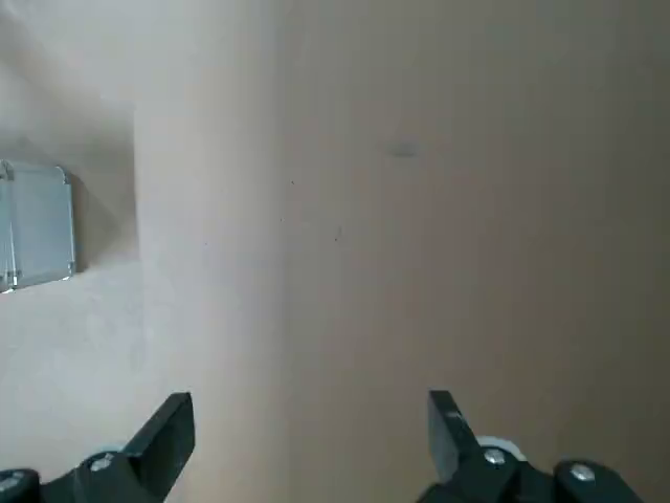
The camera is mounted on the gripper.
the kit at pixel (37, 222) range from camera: 20.5 inches.
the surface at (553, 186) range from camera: 22.6 inches.
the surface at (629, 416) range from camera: 23.8 inches.
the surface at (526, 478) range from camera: 3.7 inches.
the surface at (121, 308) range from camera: 24.1 inches.
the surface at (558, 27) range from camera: 21.7 inches.
